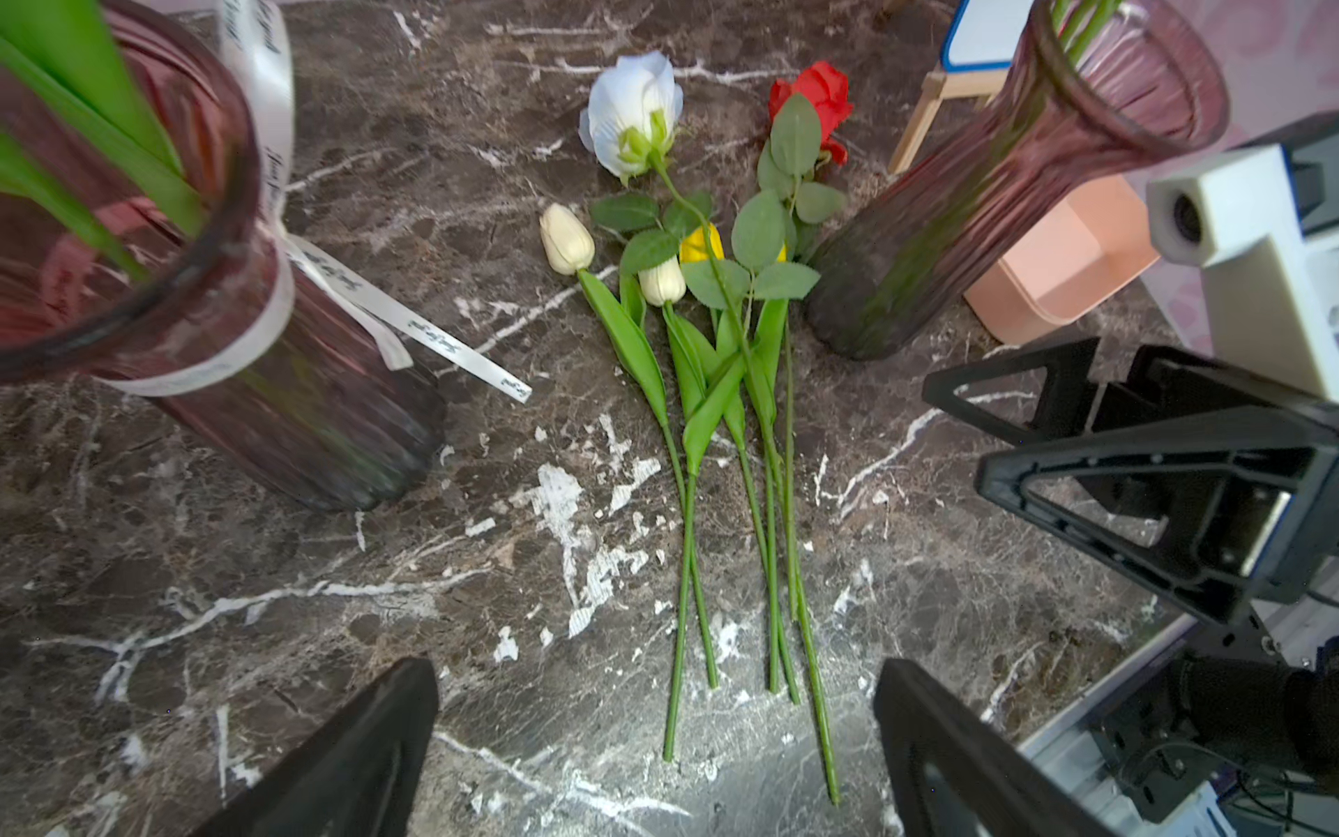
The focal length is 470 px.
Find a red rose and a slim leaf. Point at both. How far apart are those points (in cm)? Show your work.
Red rose: at (820, 82), depth ≈ 38.7 cm
Slim leaf: at (630, 210), depth ≈ 36.6 cm
Difference in the image plane ≈ 19.0 cm
Depth difference = 38.7 - 36.6 = 2.1 cm
Distance = √(difference in the image plane² + depth difference²) = √(19.0² + 2.1²) = 19.1 cm
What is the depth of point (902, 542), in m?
0.357
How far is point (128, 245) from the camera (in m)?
0.149
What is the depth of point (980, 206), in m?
0.259
